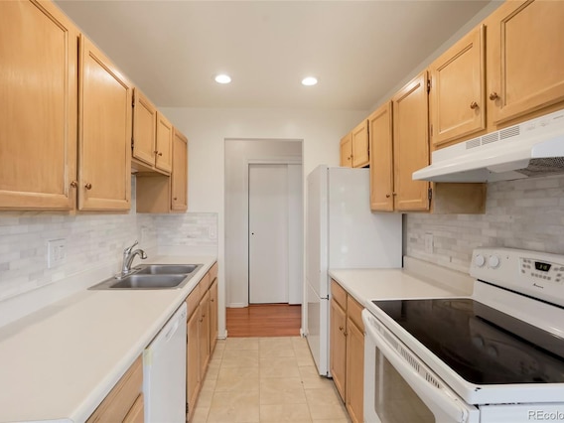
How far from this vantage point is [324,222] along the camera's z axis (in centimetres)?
216

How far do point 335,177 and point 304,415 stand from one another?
5.48ft

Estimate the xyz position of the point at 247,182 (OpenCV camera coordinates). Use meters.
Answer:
(-0.49, -0.41, 3.85)

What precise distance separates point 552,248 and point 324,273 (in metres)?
1.31

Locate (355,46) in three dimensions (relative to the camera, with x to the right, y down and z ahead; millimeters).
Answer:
(480, -1080, 1818)

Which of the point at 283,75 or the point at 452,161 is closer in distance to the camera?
the point at 452,161

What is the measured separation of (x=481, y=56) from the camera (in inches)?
45.9

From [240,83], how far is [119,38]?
2.98ft

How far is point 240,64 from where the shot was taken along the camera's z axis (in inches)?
79.2

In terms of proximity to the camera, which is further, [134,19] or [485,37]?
[134,19]

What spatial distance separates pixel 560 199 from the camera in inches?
44.4

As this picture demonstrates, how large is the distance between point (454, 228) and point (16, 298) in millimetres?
2255

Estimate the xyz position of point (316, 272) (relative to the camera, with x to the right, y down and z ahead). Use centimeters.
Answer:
(28, 51, 229)

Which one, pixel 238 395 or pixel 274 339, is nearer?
pixel 238 395

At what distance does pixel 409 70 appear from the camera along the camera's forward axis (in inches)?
85.0

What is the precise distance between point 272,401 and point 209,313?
0.82 meters

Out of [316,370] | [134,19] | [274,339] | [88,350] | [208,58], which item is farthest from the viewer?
[274,339]

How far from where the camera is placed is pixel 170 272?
2219 mm

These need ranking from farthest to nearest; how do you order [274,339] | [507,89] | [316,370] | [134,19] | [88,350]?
1. [274,339]
2. [316,370]
3. [134,19]
4. [507,89]
5. [88,350]

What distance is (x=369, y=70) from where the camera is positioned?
216 centimetres

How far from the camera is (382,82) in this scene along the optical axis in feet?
7.75

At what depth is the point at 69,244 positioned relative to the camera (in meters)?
1.47

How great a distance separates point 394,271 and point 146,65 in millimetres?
2429
